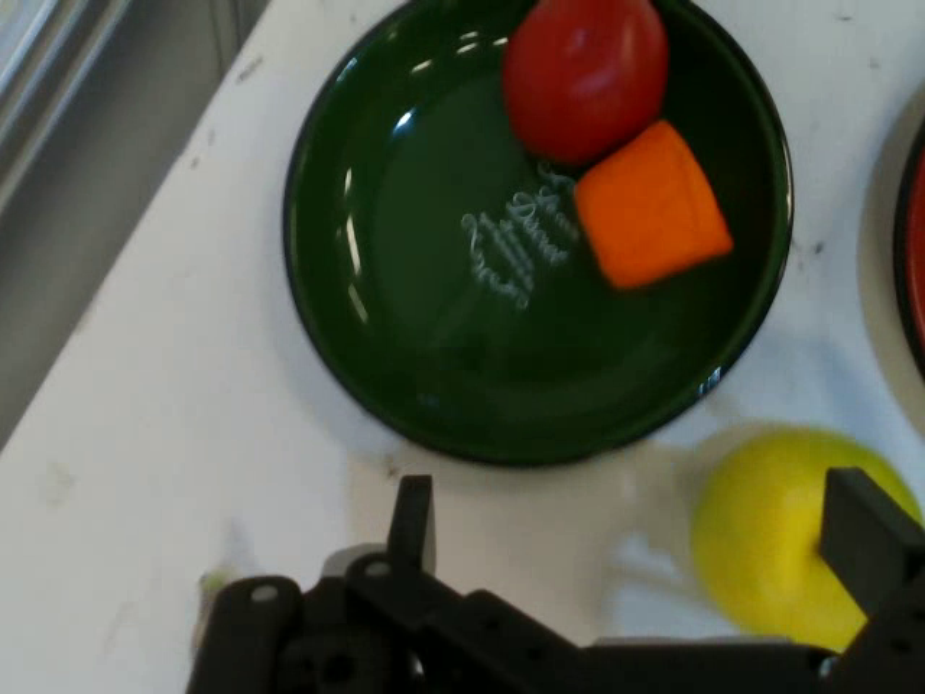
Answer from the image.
less depth (the tomato vs the green plate): the tomato
the orange chunk camera range: 34.8 centimetres
the yellow-green apple distance from viewpoint: 30.8 centimetres
required jaw opening for the orange chunk: 5.1 centimetres
